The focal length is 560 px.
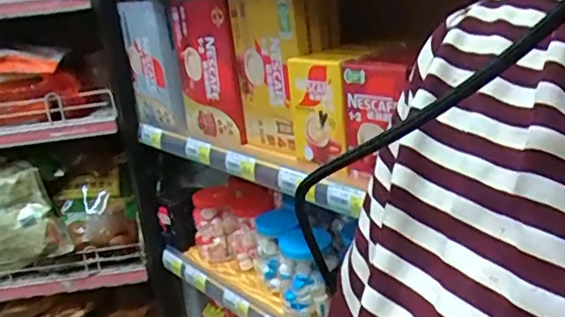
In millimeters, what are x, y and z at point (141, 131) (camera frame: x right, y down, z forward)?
(-294, -56, 1170)

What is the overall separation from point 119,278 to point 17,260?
246 mm

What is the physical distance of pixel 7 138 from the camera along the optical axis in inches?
52.09

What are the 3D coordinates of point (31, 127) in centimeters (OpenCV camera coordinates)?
(-58.6, -7.4, 131.1)

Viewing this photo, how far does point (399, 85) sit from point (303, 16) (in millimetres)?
208

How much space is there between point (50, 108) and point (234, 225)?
0.53 metres

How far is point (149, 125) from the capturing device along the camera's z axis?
45.72 inches

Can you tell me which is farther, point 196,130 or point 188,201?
point 188,201

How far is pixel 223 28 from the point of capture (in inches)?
35.51

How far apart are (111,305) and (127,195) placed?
0.938 feet

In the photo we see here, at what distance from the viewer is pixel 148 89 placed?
3.681 ft

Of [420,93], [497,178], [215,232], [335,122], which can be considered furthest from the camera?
[215,232]

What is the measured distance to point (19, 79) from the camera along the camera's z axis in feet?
4.31

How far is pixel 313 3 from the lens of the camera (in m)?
0.80

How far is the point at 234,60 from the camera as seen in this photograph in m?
0.91

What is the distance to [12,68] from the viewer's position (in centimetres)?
130.8

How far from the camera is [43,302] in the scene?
4.732ft

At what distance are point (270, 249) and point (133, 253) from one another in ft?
1.73

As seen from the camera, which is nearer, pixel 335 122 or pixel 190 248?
pixel 335 122

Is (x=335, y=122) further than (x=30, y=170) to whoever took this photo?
No

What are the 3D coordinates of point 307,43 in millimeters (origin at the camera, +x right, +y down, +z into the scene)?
(37, -168, 807)

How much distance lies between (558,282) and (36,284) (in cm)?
144.1

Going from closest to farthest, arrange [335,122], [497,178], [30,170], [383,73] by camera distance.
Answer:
[497,178] → [383,73] → [335,122] → [30,170]
